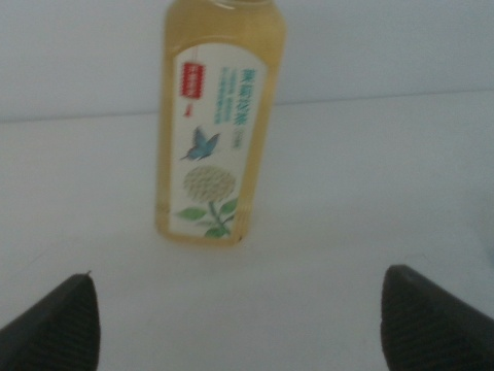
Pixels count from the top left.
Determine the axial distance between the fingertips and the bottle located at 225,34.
approx. 120 millimeters
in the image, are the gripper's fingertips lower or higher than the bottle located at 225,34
lower
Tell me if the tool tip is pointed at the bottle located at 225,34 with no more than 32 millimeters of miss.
no
